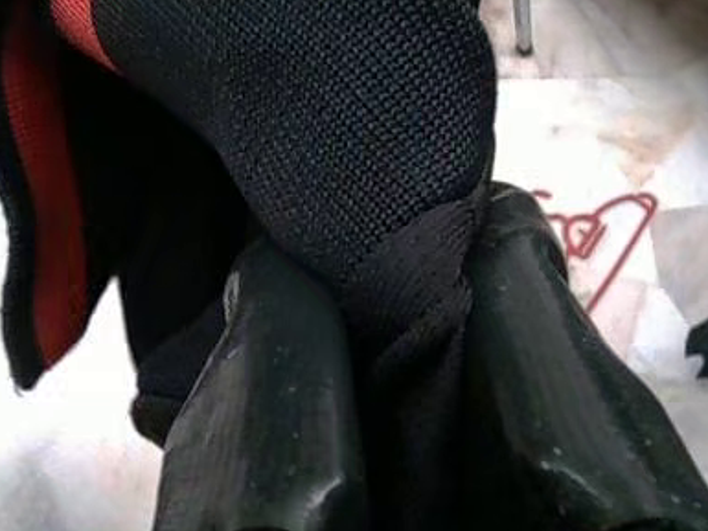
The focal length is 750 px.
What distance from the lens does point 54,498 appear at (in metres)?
0.742

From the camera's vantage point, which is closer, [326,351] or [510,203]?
[326,351]

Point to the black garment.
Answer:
[306, 74]

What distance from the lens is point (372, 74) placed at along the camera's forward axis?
69 millimetres

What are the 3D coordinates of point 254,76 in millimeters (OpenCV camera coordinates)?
(-10, -19, 73)

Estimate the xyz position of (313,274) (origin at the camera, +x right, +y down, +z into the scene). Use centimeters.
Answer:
(-0.4, 0.1, 7.2)

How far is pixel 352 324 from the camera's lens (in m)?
0.071

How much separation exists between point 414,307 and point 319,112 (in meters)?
0.020

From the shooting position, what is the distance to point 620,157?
4.039 feet

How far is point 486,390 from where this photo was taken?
0.204 ft

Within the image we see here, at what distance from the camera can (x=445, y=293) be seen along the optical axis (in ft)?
0.229

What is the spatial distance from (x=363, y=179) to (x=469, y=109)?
12 mm

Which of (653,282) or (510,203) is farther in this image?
(653,282)

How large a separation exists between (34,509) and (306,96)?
0.784 meters

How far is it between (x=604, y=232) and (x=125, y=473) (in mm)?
767

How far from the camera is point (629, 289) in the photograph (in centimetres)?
109.1

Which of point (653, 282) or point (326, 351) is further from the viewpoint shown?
point (653, 282)

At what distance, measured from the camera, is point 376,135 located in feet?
0.228
